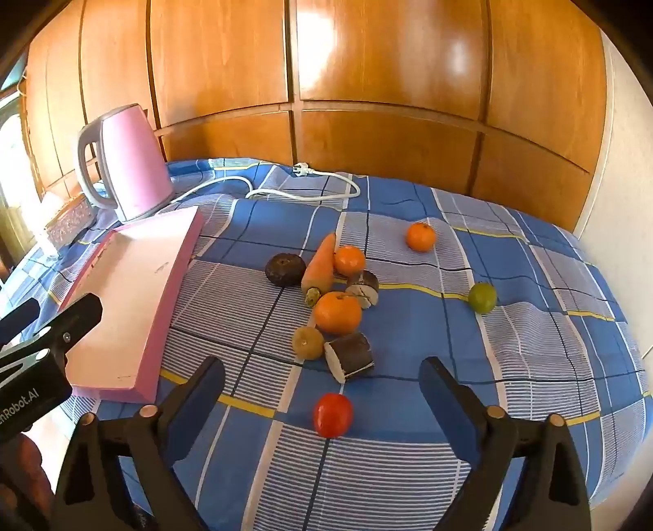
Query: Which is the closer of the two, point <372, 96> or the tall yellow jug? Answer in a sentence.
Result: The camera can't see the tall yellow jug from here.
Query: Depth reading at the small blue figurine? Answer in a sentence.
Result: I can't tell, because I don't see any small blue figurine.
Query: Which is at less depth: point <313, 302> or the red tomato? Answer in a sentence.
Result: Of the two, point <313, 302> and the red tomato, the one nearest the camera is the red tomato.
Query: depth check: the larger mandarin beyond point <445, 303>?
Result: No.
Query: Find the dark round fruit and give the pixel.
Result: <285, 270>
